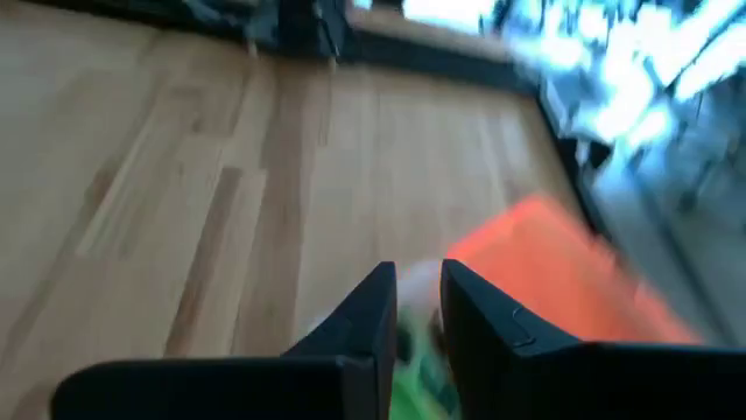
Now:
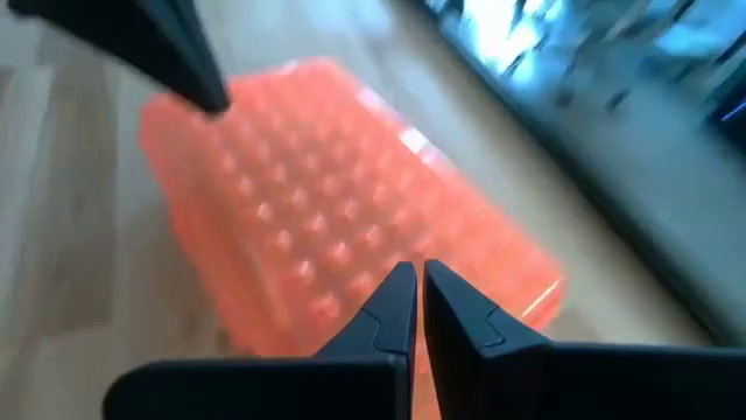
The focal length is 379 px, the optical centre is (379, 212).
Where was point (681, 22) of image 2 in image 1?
out of view
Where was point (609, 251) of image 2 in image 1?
out of view
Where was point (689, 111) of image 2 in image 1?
out of view
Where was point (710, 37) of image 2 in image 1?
out of view
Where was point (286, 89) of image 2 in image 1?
hidden
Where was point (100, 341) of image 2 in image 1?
out of view
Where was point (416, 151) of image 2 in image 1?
hidden
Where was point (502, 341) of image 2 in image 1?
on the gripper
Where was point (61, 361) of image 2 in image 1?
out of view
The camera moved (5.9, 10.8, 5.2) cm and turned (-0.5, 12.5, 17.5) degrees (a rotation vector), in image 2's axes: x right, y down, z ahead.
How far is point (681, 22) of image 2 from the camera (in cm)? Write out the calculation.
In image 1: out of view, so can't triangulate
Depth: about 233.4 cm
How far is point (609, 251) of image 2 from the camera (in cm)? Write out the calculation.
In image 1: out of view, so can't triangulate
Depth: about 29.5 cm
